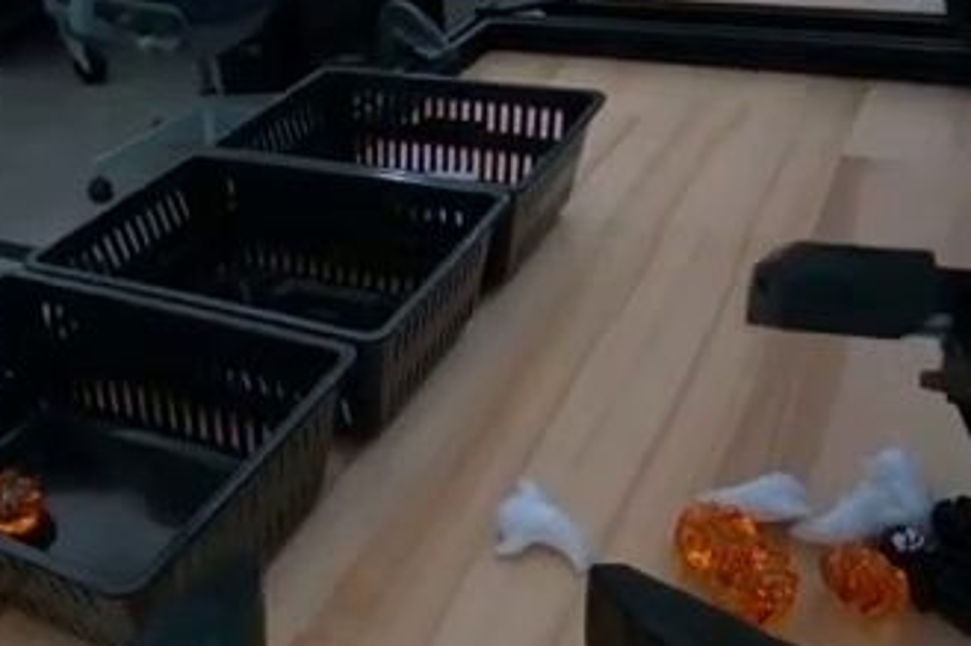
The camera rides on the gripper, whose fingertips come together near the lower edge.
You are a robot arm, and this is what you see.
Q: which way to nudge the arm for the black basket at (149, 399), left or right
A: Left.
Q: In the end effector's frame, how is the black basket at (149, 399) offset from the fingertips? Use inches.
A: 4 in left; 2 in down; 9 in forward.
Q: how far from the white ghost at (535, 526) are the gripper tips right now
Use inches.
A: 7 in.
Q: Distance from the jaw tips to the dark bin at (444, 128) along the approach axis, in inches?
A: 16 in.
